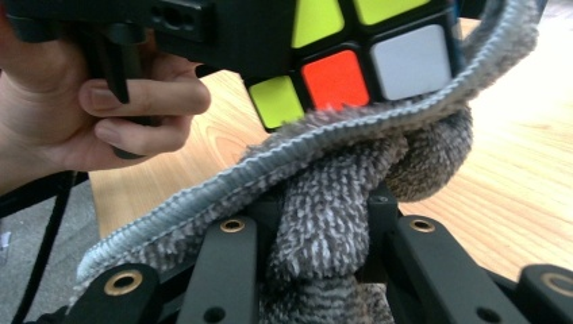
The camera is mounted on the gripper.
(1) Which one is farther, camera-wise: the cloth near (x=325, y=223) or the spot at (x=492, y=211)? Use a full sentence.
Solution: Of the pair the cloth near (x=325, y=223) and the spot at (x=492, y=211), the one farther out is the spot at (x=492, y=211).
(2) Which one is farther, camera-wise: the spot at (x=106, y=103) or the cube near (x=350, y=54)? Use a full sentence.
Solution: Of the pair the spot at (x=106, y=103) and the cube near (x=350, y=54), the one farther out is the spot at (x=106, y=103).
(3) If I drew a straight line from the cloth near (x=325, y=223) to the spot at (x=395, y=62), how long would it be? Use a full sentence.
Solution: distance from the cloth near (x=325, y=223) to the spot at (x=395, y=62) is roughly 4.1 cm
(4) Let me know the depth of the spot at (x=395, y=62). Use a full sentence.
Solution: The distance between the lens and the spot at (x=395, y=62) is 6.8 cm.
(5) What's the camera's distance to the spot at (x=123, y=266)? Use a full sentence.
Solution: The range from the camera to the spot at (x=123, y=266) is 6.2 cm.
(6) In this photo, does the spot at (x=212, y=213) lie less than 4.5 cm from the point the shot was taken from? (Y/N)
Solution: N
